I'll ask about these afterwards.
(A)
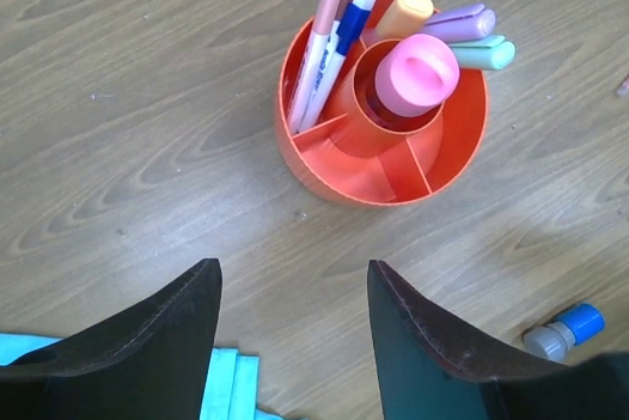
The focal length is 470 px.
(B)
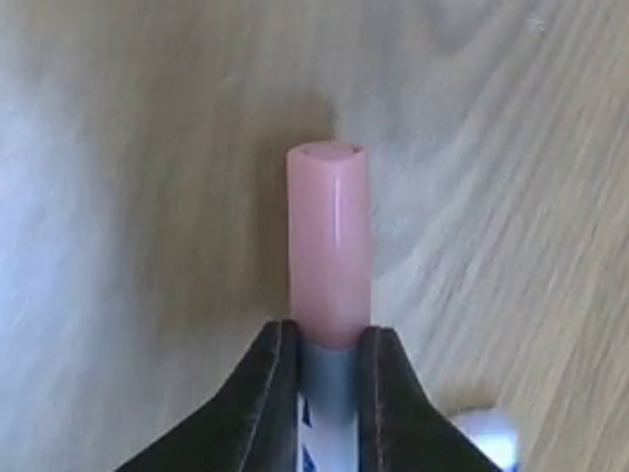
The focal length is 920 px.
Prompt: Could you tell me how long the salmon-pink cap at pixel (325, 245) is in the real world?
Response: 0.03 m

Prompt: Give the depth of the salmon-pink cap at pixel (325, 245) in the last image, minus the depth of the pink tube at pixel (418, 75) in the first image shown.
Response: -0.12 m

